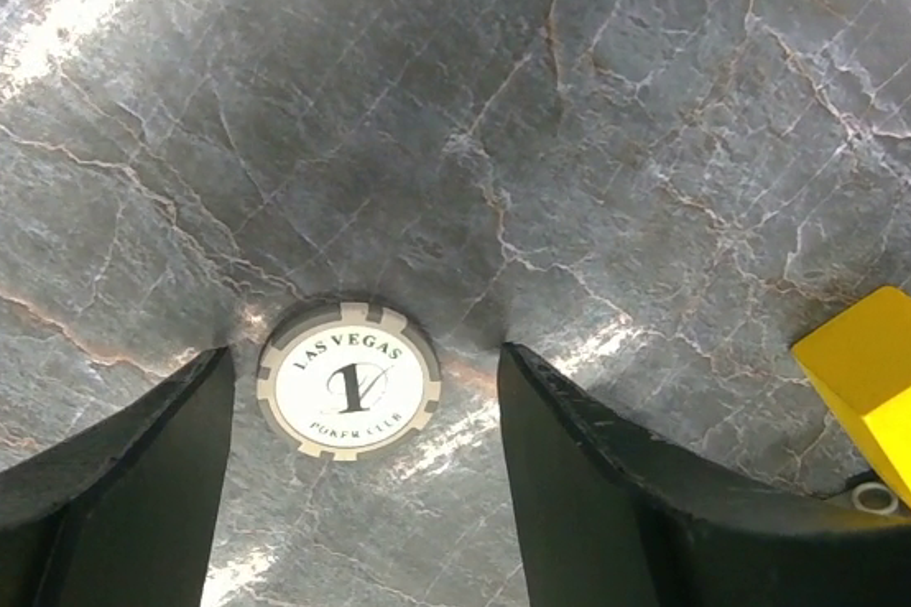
From the hand's current position, the yellow brick near (x=903, y=375) is to the right.
Looking through the camera, the yellow brick near (x=903, y=375) is about 13.8 cm away.
